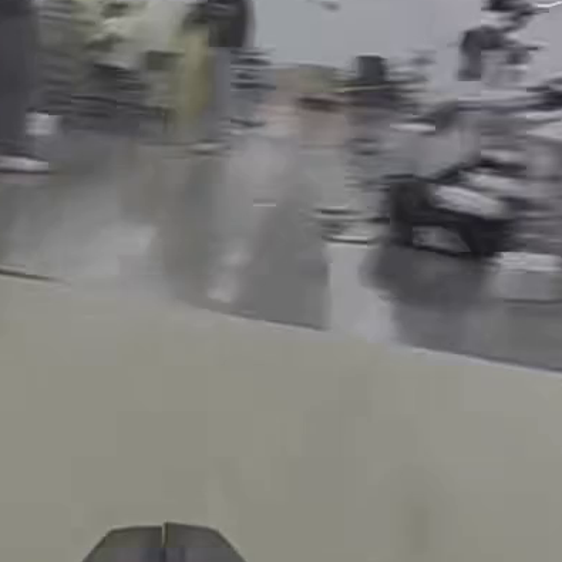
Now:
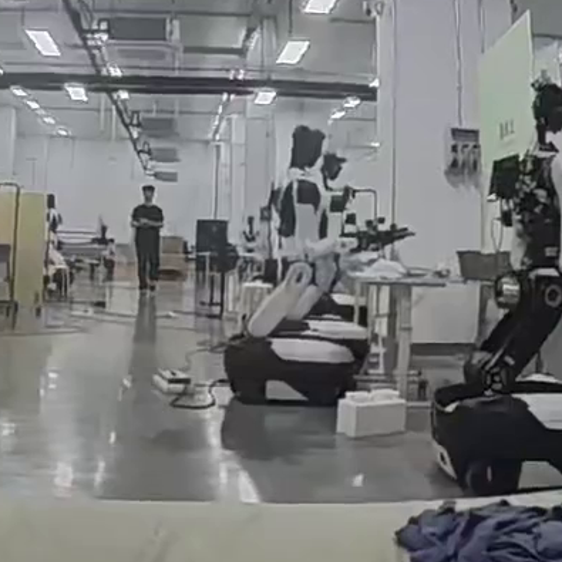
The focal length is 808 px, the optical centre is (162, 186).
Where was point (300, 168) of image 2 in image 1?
[490, 14]
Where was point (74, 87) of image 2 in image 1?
out of view
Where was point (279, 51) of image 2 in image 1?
out of view
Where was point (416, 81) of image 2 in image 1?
out of view
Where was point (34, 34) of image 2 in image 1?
out of view
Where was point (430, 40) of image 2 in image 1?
out of view
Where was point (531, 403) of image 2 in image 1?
out of view
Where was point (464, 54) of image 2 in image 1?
out of view
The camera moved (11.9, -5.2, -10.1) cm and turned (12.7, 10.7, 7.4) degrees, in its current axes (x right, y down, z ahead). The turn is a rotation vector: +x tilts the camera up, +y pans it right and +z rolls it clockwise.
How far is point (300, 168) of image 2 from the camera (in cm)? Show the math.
Same point in image 1: (490, 14)
Lens distortion: too large to triangulate
Depth ≈ 465.3 cm
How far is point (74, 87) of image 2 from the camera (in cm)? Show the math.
Same point in image 1: out of view, so can't triangulate
Depth ≈ 841.8 cm
